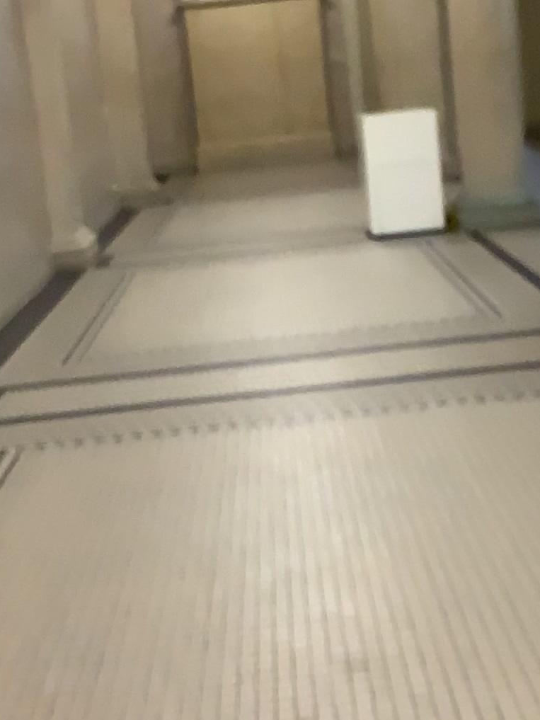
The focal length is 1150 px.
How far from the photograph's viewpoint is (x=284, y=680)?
9.25ft

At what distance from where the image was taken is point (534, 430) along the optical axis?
4349 mm

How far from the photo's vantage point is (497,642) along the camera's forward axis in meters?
2.87

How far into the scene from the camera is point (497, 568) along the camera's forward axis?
3265mm

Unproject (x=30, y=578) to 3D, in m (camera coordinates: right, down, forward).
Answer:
(-0.71, 0.65, 3.52)

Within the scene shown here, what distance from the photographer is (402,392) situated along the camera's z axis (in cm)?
498

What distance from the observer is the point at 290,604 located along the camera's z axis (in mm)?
3184

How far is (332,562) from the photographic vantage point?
3.41 m

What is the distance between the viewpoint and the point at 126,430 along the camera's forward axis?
4.86 m

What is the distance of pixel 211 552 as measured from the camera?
141 inches
